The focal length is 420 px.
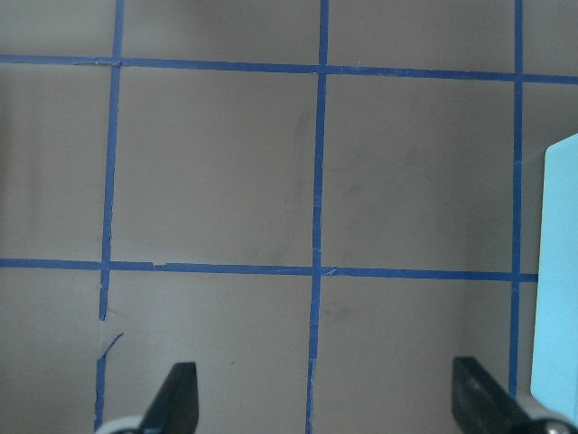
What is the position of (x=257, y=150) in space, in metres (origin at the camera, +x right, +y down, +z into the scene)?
(-0.043, -0.075, 0.492)

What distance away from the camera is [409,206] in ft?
1.62

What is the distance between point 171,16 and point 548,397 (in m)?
0.61

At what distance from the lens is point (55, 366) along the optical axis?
48.1 cm

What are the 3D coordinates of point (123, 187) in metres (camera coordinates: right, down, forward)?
(-0.200, -0.031, 0.487)

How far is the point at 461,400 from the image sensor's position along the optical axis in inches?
5.42

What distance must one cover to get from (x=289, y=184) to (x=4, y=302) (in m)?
0.36

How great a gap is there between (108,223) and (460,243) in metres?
0.41

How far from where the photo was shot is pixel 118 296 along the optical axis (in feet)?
1.59

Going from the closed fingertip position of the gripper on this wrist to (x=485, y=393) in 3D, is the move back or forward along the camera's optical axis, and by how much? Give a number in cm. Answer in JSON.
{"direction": "back", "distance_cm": 3.9}

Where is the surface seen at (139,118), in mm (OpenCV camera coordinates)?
(-181, -112, 489)

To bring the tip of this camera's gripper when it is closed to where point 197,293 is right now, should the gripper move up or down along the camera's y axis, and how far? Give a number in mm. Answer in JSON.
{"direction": "down", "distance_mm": 32}

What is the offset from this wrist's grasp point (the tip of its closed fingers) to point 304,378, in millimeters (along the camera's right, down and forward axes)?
(1, 132, 328)

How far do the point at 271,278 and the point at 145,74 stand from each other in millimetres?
281

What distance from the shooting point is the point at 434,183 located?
1.630 feet

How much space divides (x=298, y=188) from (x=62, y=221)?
0.908 ft

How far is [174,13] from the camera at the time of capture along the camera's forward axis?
493mm

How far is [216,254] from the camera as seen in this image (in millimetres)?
488

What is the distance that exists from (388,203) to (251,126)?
186 mm

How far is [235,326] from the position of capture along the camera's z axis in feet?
1.60

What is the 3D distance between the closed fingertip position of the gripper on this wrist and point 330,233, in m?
0.34

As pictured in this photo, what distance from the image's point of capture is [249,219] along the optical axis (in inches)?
19.30
